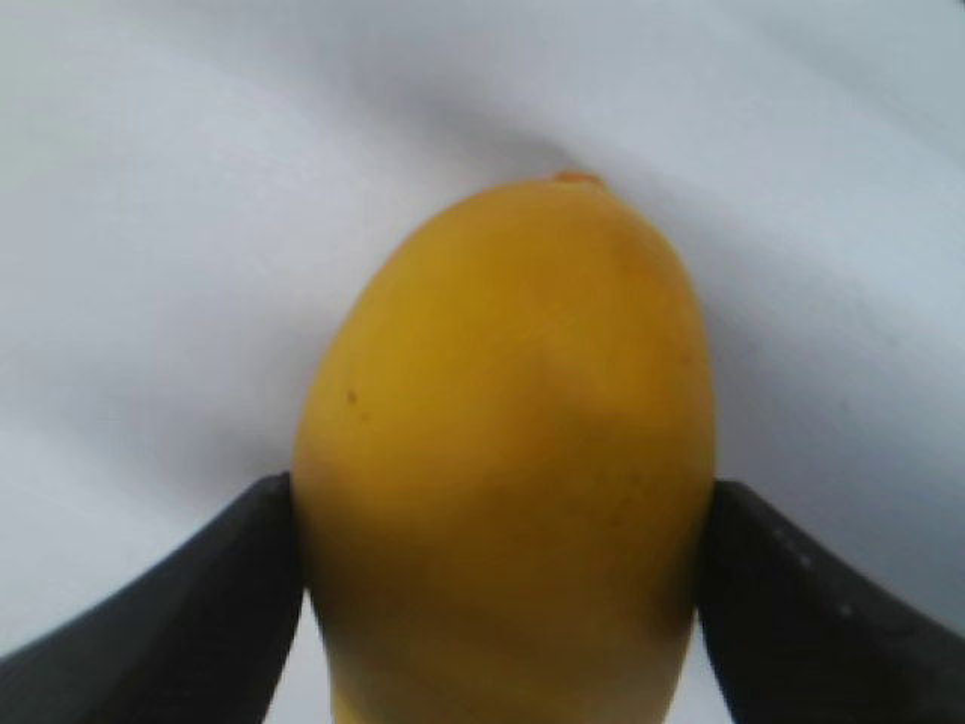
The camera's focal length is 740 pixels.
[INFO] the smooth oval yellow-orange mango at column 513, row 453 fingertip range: 3.4 centimeters.
